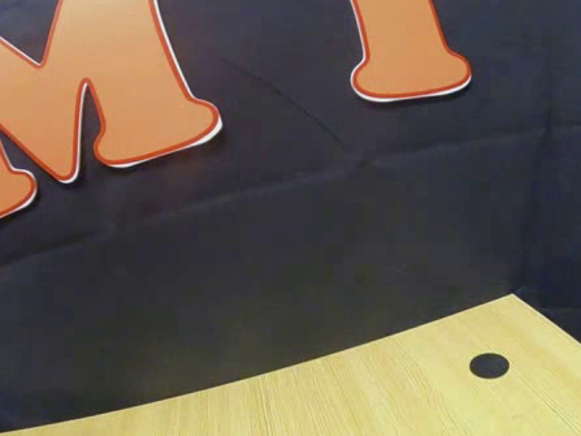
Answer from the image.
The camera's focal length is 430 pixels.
Operator: Identify the one closer to the camera: point column 495, row 273 or point column 109, row 98.
A. point column 495, row 273
B. point column 109, row 98
Robot: B. point column 109, row 98
Operator: Point column 73, row 167 and point column 66, row 331: how much farther off is the second one?
A. 22 centimeters
B. 8 centimeters
C. 13 centimeters
Robot: B. 8 centimeters
Operator: Could you estimate how far point column 408, row 113 is from the camera?
A. 166 centimeters
B. 90 centimeters
C. 306 centimeters
D. 49 centimeters
Robot: D. 49 centimeters
